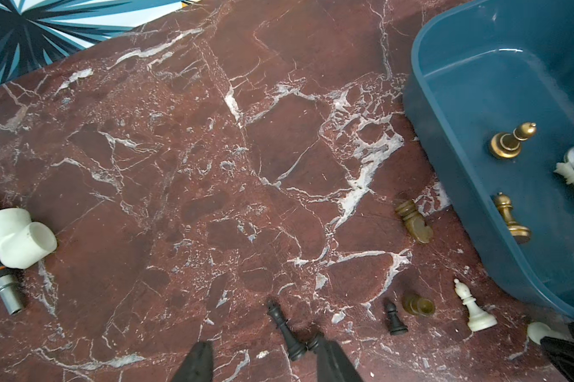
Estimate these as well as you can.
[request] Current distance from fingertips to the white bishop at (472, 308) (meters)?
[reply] 0.223 meters
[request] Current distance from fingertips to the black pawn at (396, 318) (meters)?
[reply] 0.190 meters
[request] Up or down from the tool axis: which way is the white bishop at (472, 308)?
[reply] down
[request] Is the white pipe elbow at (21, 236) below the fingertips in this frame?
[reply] no
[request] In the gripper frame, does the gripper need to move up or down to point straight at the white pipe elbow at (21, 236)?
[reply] down
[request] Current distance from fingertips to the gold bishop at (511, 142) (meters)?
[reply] 0.290 meters
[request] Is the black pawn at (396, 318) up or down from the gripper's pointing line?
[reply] down
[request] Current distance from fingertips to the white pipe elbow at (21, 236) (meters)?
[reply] 0.301 meters
